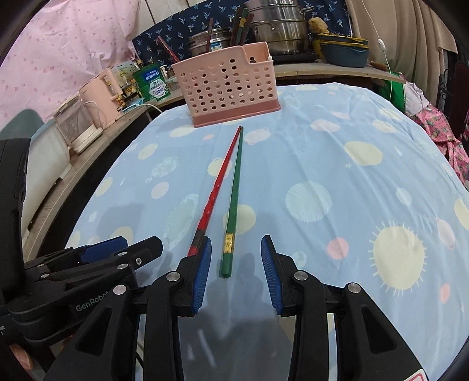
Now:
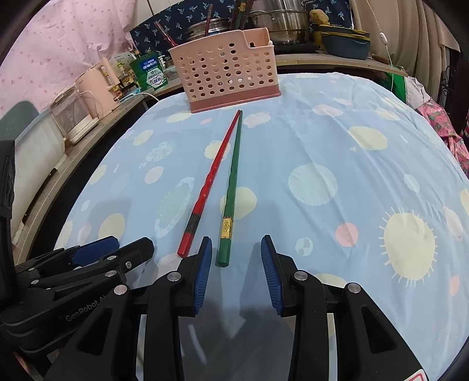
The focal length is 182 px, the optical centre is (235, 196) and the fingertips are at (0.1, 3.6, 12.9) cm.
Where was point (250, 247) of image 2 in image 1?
[250, 261]
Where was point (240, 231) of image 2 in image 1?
[241, 246]
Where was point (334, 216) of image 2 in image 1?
[326, 232]
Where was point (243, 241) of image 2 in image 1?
[244, 255]
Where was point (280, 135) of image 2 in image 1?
[278, 152]
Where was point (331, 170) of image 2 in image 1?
[326, 187]
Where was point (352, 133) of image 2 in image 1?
[347, 149]
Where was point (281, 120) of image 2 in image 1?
[280, 137]
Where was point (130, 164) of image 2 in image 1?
[136, 178]
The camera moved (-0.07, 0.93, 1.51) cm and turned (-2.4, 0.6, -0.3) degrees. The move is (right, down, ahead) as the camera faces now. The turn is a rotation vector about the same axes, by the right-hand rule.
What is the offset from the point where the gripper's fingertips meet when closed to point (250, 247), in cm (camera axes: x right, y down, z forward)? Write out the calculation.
Match in image 1: (250, 261)
Lens distortion: small
Without the rotation = (250, 261) rotated by (2.4, -0.6, 0.3) degrees = (248, 253)
Shift in y = 253 - 247 = 6 px, too small to triangulate
Depth ≈ 13.1 cm
Right of the camera = (x - centre x) * depth / focal length = (250 - 235) * 13.1 / 182 = 1.1 cm
Down from the camera = (y - centre y) * depth / focal length = (247 - 196) * 13.1 / 182 = 3.7 cm
Offset = (right, down, depth) - fingertips = (1.1, 3.7, 13.1) - (0.1, 3.6, 12.9) = (1.0, 0.1, 0.2) cm
If I closed now, would that point be between the fingertips? yes
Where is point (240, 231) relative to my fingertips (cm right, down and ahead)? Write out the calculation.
Match in image 1: (241, 246)
Lens distortion: small
Without the rotation = (241, 246) rotated by (2.4, -0.6, 0.3) degrees = (239, 238)
Shift in y = 238 - 231 = 7 px, too small to triangulate
Depth ≈ 14.3 cm
Right of the camera = (x - centre x) * depth / focal length = (240 - 235) * 14.3 / 182 = 0.4 cm
Down from the camera = (y - centre y) * depth / focal length = (231 - 196) * 14.3 / 182 = 2.8 cm
Offset = (right, down, depth) - fingertips = (0.4, 2.8, 14.3) - (0.1, 3.6, 12.9) = (0.3, -0.8, 1.4) cm
If I closed now, would that point be between the fingertips? no
